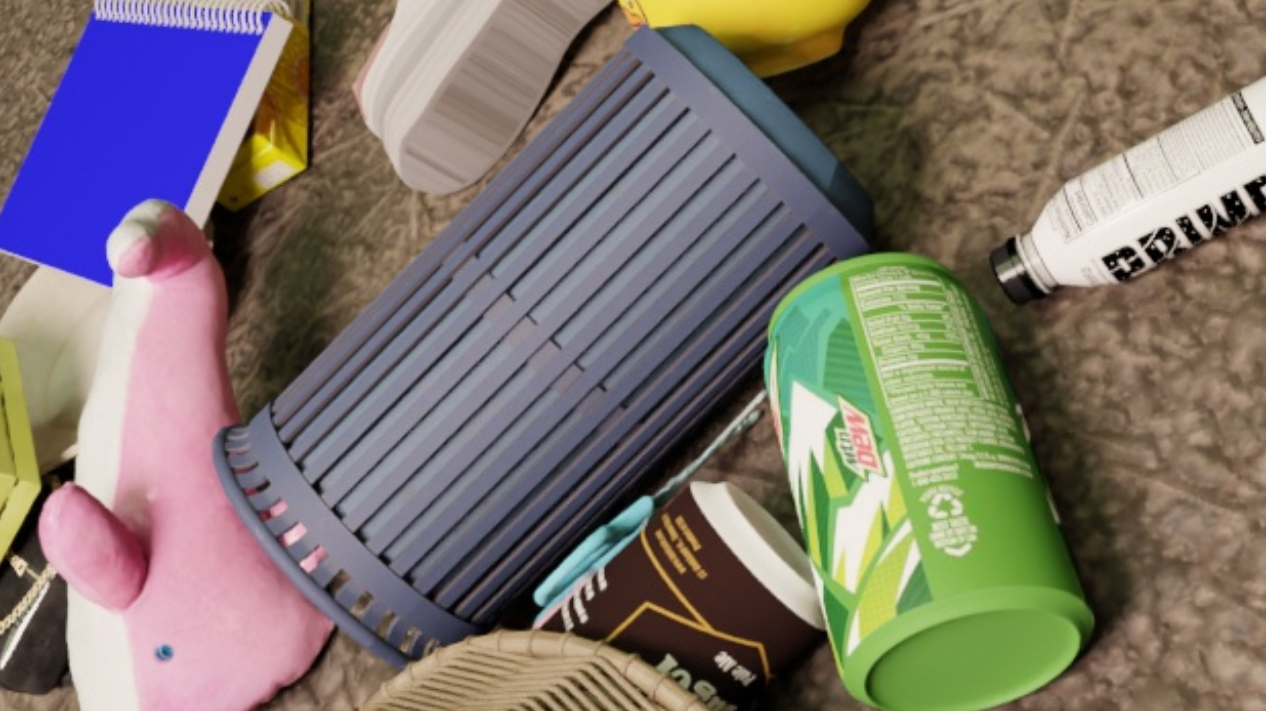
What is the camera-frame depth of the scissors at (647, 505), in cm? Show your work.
Edge pixels: (536, 605), (766, 393)
Physical size parallel to the image plane: about 11.8 cm
Size in the image = sqrt((766 - 536)^2 + (605 - 393)^2) = 313 px
Focal length: about 1880 px
Depth = focal length * physical size / size in the image = 1880 * 11.8 / 313 = 70.9 cm
